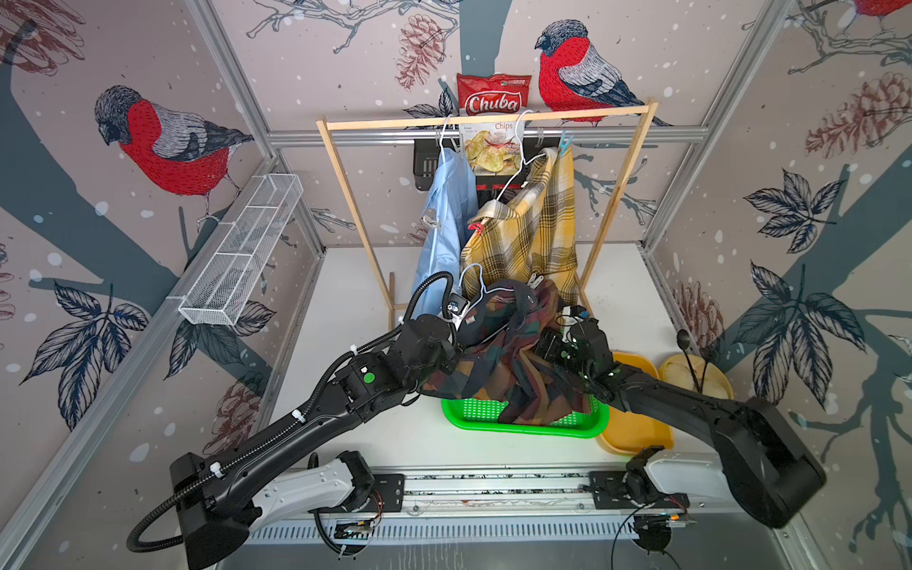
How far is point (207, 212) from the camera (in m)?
0.764
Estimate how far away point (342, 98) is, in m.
0.888
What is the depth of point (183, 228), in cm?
70.0
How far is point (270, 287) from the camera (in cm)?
99.0
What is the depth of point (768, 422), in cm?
44.7
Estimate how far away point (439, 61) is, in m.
0.840
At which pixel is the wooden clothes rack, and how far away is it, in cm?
(651, 110), 63.3 cm
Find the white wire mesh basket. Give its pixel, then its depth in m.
(224, 288), 0.721 m
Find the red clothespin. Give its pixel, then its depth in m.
(479, 227), 0.695 m
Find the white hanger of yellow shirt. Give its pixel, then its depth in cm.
(539, 156), 73.1 cm
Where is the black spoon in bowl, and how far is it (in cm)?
(683, 336), 90.3 cm
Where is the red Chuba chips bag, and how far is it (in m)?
(491, 149), 0.876 m
